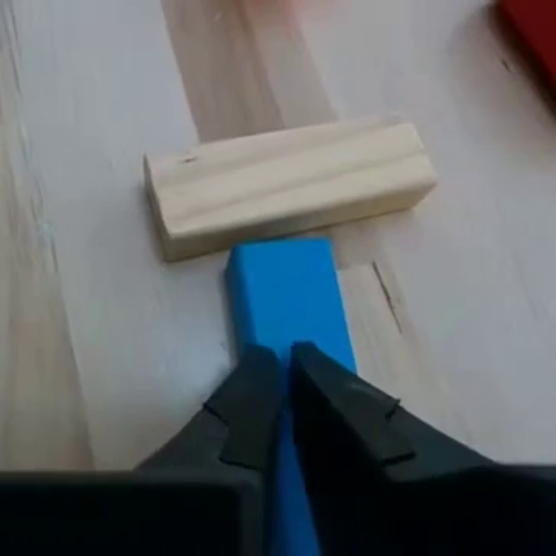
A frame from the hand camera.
Input: In the wrist camera, up or down from the end effector centerline, how far is the long blue block at 281,277? Reply in plain English.
Output: Aligning the fingers with the long blue block at 281,277, as seen in the wrist camera, takes a vertical move of 1.7 centimetres up.
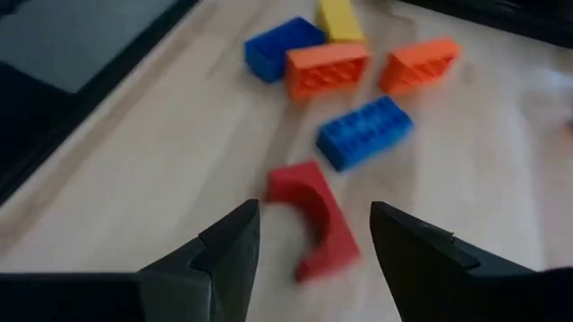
Input: In the wrist camera, up or down from the end effector centerline, how far is the blue block at 295,35? Reply in plain English.
Output: Aligning the fingers with the blue block at 295,35, as seen in the wrist camera, takes a vertical move of 7.0 centimetres up.
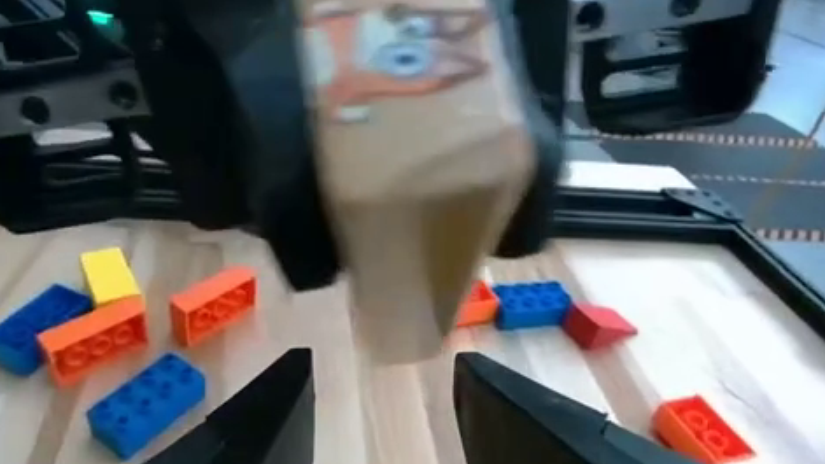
Input: In the wrist camera, up or down from the end effector centerline, how far is the blue block at 158,396? Reply in plain English.
Output: Aligning the fingers with the blue block at 158,396, as seen in the wrist camera, takes a vertical move of 13.0 centimetres down.
